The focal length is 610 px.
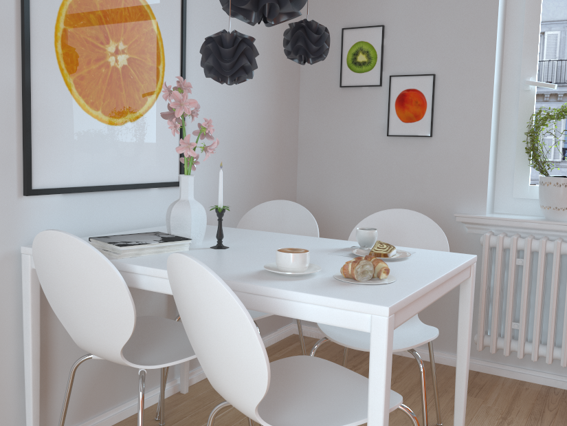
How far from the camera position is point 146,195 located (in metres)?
2.52

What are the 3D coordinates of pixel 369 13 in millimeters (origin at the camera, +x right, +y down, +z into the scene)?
(466, -1082, 3292)

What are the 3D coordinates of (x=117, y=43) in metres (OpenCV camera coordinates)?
(-0.63, -0.64, 2.31)

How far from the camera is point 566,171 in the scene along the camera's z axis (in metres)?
3.01

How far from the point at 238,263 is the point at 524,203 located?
1.92m

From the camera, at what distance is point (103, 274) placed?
167 centimetres

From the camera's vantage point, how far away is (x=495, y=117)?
3087 mm

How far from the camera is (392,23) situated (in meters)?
3.23

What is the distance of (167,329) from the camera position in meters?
2.18

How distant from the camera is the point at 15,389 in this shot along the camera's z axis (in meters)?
2.06

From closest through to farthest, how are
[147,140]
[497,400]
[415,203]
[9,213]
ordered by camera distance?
1. [9,213]
2. [147,140]
3. [497,400]
4. [415,203]

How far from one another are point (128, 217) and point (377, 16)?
1.77 meters

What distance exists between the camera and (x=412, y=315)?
1.53m

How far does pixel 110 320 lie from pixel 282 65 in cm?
203

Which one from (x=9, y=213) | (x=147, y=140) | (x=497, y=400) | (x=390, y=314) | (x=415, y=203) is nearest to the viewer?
(x=390, y=314)

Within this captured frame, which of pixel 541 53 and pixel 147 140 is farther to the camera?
pixel 541 53

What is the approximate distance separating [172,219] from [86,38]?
730 mm

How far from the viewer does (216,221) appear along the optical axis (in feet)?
9.67

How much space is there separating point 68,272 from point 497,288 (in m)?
2.04

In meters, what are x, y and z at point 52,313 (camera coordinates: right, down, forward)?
(-0.82, 0.35, 2.16)

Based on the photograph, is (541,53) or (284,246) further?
(541,53)

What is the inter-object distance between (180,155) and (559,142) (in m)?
1.80
